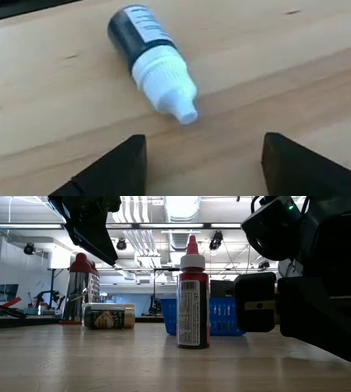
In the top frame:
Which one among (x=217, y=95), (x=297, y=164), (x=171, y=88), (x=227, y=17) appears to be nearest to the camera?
(x=297, y=164)

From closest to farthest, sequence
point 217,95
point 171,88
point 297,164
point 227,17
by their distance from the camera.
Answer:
point 297,164
point 171,88
point 217,95
point 227,17

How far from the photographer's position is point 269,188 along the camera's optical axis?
103mm

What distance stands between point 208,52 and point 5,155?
0.079 metres

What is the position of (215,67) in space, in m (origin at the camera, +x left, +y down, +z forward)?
(-0.015, -0.011, 0.135)

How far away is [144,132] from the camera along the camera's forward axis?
11.9 centimetres

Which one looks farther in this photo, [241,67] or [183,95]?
[241,67]

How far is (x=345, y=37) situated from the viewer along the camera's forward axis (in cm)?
14.3

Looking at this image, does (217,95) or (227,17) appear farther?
(227,17)

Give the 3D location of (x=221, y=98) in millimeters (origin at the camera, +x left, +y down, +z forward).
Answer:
(-16, 0, 126)

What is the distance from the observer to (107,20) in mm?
153

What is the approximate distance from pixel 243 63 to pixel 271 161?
0.155 ft

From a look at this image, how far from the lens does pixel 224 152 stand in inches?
4.45

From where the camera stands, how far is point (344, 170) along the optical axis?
0.080 m

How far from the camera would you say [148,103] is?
0.126 metres

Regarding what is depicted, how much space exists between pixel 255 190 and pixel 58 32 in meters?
0.100

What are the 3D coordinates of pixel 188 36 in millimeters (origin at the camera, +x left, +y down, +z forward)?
(-5, -25, 146)

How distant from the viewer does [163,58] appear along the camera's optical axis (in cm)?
11.0

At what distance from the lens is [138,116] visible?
12.2cm

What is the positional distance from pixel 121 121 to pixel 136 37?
2.8 cm

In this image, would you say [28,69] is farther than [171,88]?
Yes

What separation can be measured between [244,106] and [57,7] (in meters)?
0.095

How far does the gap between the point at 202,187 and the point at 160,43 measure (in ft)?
0.149
